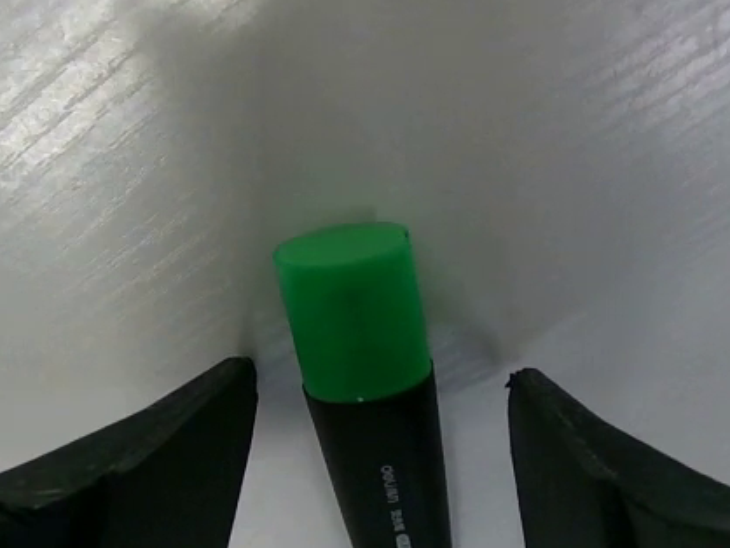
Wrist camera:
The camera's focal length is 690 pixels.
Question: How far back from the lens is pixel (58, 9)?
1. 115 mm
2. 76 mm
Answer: 1.

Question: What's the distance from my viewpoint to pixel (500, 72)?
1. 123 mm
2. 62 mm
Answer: 1.

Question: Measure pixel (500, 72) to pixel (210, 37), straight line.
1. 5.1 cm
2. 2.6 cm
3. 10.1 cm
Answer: 1.

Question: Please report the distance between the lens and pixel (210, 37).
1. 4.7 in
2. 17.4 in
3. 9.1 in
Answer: 1.

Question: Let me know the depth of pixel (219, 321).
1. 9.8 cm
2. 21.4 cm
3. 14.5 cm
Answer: 3.

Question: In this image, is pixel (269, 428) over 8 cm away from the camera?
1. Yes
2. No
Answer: 1.

